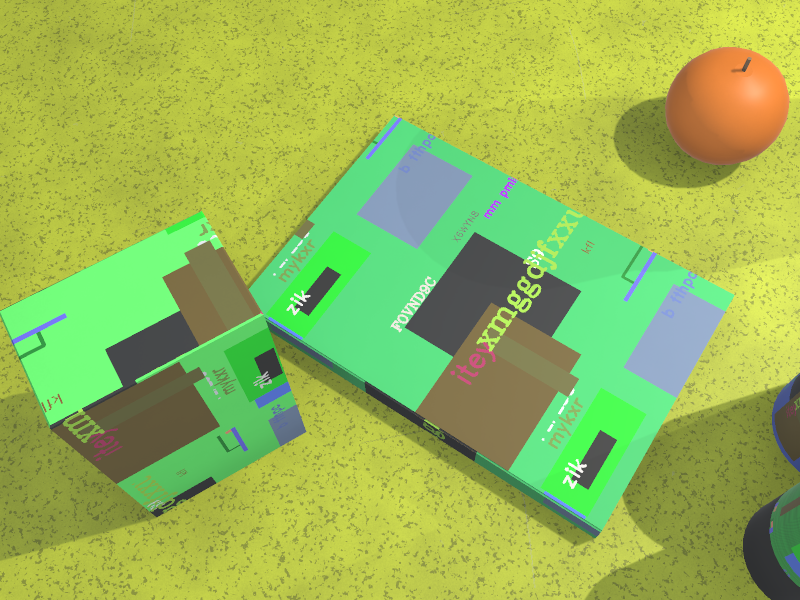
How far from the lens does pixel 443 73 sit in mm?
616

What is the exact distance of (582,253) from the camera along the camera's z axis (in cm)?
53.0

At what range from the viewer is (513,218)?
0.542 metres

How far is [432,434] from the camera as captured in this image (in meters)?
0.497

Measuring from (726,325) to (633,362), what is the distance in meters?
0.073

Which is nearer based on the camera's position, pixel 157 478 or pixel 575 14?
pixel 157 478

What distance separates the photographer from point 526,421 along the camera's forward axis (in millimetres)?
482

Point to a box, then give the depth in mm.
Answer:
(157, 366), 349 mm

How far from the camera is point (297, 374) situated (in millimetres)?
516

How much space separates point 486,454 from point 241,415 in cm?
13.6

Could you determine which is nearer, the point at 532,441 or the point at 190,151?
the point at 532,441

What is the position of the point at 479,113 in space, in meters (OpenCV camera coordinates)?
(0.055, -0.129, 0.600)

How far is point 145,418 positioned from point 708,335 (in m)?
0.318

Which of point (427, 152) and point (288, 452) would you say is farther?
point (427, 152)

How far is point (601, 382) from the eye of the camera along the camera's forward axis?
49.2 centimetres

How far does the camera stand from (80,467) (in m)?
0.493

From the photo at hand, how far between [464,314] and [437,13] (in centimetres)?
25.6

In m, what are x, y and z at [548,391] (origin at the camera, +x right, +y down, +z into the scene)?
(0.084, 0.052, 0.490)
